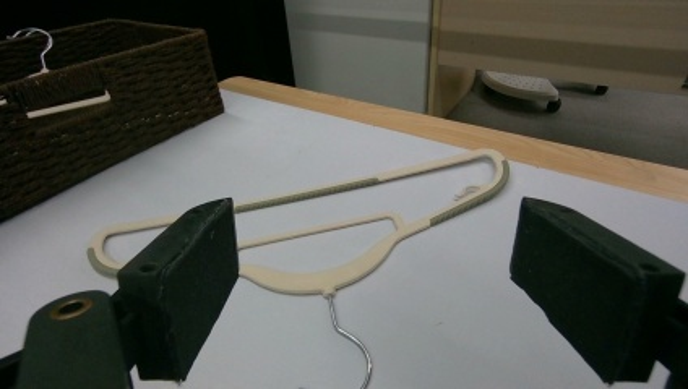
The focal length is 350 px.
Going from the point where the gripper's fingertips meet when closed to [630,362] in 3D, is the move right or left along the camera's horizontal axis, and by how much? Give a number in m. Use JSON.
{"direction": "right", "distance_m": 0.045}

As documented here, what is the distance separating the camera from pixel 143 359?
67mm

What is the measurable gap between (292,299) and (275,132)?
27.4 cm

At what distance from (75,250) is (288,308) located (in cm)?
22.1

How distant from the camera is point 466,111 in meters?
1.77

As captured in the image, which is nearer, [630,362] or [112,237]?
[630,362]

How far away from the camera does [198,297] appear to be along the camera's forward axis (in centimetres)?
7.6

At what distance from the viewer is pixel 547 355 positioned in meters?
0.21

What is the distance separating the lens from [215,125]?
1.665ft

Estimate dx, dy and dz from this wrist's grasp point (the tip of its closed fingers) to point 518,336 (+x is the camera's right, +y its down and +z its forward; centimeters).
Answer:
(10.4, 8.5, 11.3)

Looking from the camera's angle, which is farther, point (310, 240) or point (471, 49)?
point (471, 49)

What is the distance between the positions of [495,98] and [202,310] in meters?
2.03

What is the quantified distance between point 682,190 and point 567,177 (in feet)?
0.36

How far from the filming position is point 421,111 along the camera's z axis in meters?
1.57

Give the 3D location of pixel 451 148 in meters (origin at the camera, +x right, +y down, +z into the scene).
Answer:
(0.125, -0.053, 0.405)

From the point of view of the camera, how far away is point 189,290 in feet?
0.23

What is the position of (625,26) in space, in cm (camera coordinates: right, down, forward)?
(84.5, -50.2, 104.9)

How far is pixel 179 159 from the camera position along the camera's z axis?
1.440 ft

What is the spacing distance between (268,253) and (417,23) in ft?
4.38

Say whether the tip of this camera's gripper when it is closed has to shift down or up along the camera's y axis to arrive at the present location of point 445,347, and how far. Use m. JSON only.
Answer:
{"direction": "down", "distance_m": 0.092}

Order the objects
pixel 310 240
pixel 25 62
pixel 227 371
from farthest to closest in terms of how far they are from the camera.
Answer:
pixel 25 62, pixel 310 240, pixel 227 371

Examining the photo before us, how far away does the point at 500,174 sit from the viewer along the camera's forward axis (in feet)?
1.12

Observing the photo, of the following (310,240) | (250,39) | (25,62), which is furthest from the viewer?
(250,39)

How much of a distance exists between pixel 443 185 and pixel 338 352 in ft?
0.65

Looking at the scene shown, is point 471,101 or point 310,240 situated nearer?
point 310,240

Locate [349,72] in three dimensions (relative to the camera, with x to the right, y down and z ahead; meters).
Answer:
(0.030, -0.581, 1.679)

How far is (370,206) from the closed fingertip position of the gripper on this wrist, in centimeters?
22.7
